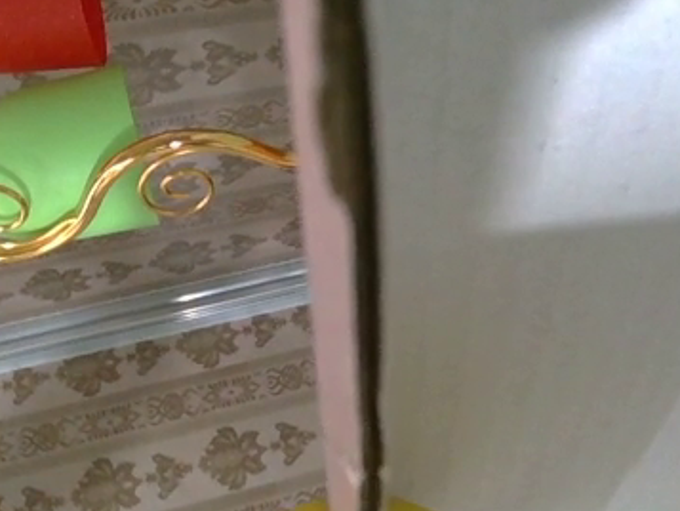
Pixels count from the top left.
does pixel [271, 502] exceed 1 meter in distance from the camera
No.
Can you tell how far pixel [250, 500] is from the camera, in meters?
The depth is 0.781 meters.
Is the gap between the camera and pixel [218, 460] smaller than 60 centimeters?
No.
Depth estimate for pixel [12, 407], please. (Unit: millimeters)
It's about 811 millimeters away.
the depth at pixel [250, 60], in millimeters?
575 millimeters, roughly.
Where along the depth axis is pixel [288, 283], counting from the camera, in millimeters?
Roughly 874 millimeters from the viewpoint.
